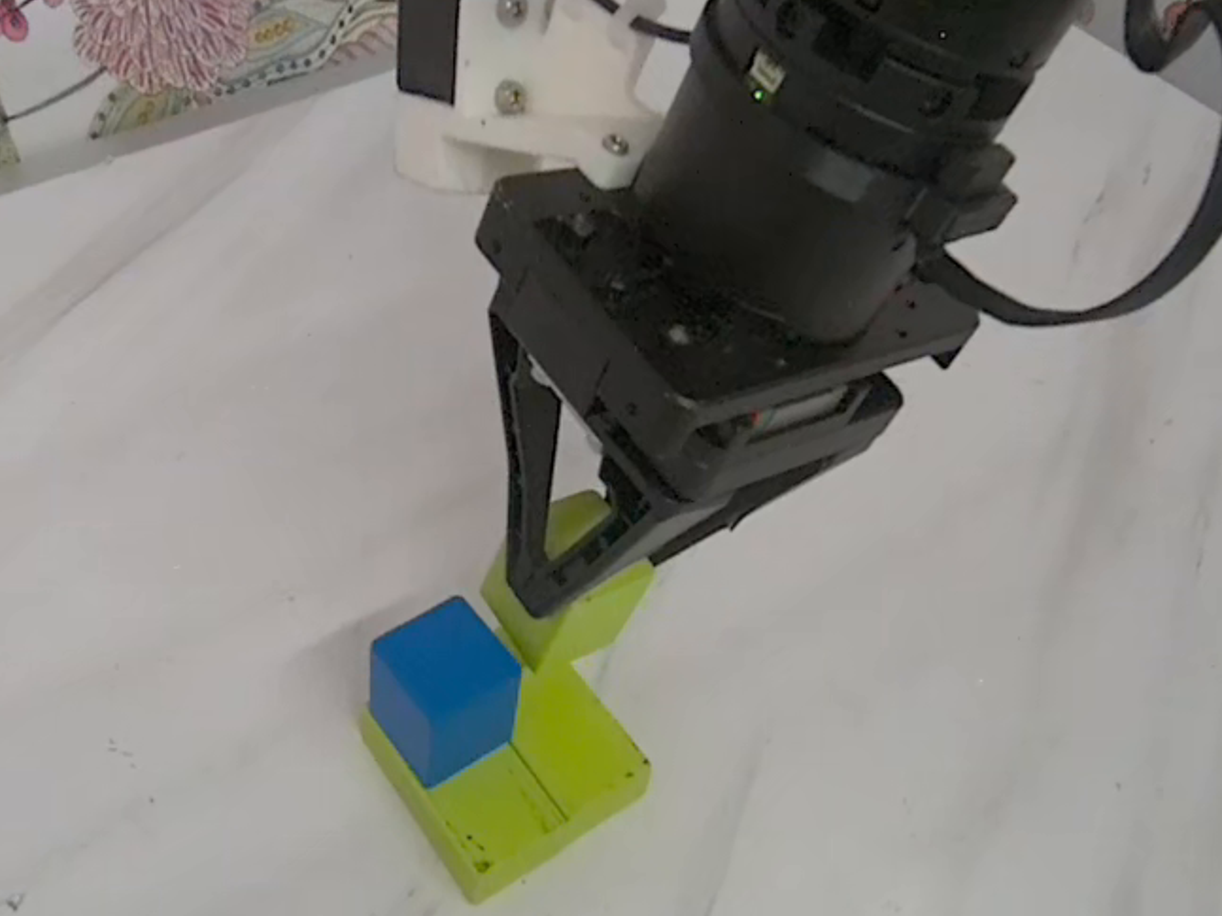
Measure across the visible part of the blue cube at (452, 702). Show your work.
Physical size ≈ 4.0 cm
Opposite edges: (406, 623), (484, 757)
Size in the image = √((484 - 406)² + (757 - 623)²) = 155 px
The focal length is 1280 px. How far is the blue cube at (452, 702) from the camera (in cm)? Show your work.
Depth = focal length · physical size / size in the image = 1280 · 4.0 / 155 = 33.0 cm
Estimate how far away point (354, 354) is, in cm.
46.9
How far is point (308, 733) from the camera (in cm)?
37.1
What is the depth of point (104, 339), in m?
0.468
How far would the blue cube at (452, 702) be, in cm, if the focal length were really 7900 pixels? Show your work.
Depth = focal length · physical size / size in the image = 7900 · 4.0 / 155 = 203.9 cm
